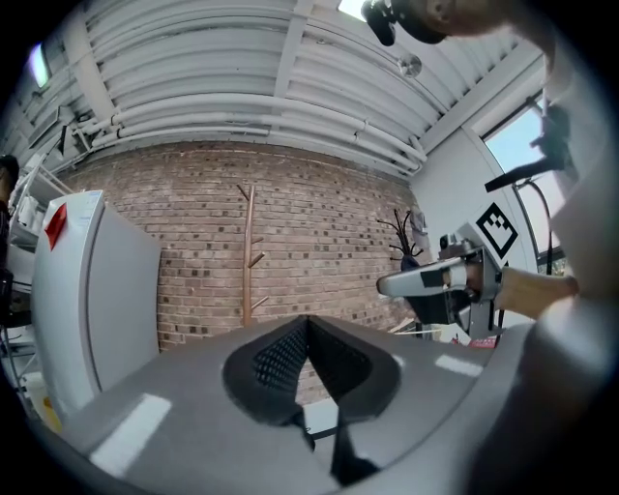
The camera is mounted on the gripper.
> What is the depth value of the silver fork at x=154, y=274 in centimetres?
not found
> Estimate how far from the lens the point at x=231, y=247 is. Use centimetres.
87.2 centimetres
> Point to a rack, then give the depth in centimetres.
x=248, y=256, 57.8 centimetres
